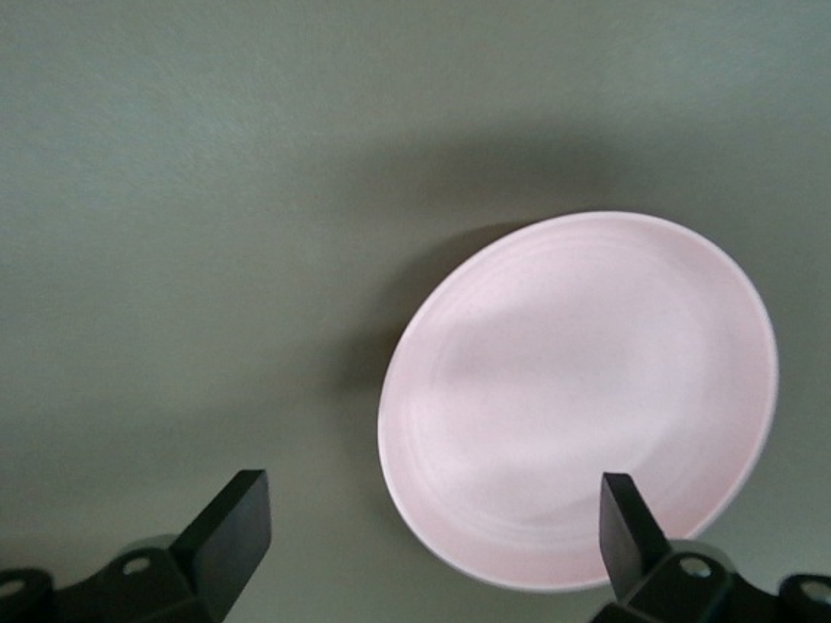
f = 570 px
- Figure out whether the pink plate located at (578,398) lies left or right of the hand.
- right
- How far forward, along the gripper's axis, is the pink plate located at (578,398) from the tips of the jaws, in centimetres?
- 13.6 centimetres
